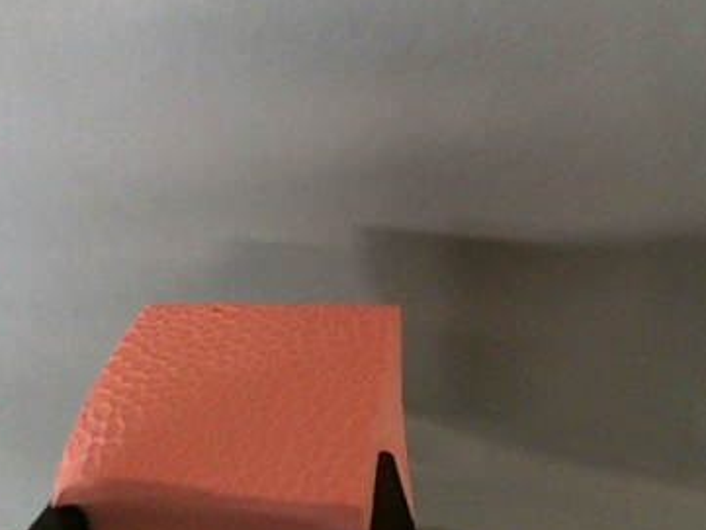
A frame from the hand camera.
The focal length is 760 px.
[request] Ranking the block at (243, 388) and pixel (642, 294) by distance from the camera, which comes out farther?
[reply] pixel (642, 294)
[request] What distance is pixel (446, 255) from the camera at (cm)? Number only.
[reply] 22.1
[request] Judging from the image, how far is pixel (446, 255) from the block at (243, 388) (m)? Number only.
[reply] 0.090
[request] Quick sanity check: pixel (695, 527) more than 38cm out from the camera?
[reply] Nope
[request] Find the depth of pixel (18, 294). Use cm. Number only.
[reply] 33.9
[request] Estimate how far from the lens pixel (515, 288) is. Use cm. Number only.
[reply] 21.6
